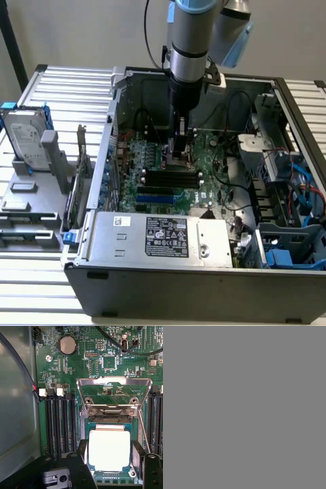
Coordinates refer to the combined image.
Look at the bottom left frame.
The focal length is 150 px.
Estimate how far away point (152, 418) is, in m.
0.180
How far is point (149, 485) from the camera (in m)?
0.072
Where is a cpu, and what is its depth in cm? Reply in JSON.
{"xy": [109, 450], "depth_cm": 14.1}
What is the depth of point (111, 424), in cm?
15.2
